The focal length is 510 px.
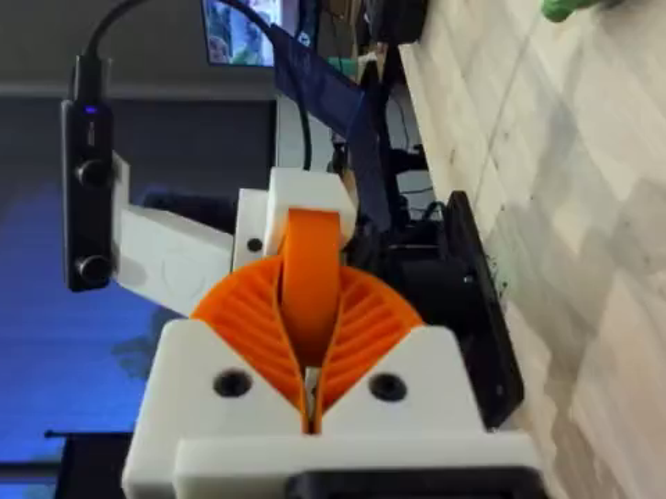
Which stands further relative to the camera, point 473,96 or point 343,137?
point 343,137

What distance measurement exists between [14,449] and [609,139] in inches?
86.68

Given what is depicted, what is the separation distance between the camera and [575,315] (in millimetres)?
305

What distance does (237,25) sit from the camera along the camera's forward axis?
1.450 metres

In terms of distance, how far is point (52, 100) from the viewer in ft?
9.049

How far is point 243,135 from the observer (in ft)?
9.409

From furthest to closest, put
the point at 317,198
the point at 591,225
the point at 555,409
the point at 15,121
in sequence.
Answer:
1. the point at 15,121
2. the point at 555,409
3. the point at 591,225
4. the point at 317,198

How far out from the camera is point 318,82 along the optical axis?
0.929m

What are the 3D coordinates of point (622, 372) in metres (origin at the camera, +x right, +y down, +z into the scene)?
(0.143, 0.061, 0.265)

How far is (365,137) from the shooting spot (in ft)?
3.065

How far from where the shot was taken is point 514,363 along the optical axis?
1.231 feet

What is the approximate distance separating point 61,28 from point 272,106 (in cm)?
120.0

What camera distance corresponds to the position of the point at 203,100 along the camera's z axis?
2996 millimetres

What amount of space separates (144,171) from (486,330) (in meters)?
2.606

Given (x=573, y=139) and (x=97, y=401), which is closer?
(x=573, y=139)

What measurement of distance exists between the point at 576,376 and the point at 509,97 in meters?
0.201

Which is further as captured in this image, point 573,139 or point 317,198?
point 573,139

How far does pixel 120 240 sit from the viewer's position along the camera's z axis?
12.44 inches

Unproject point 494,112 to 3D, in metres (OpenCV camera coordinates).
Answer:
(0.126, -0.108, 0.409)

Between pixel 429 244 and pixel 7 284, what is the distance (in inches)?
88.47

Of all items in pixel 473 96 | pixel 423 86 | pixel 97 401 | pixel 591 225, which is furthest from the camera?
pixel 97 401

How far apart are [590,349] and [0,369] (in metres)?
2.285

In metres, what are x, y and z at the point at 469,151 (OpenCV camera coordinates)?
(0.121, -0.088, 0.464)
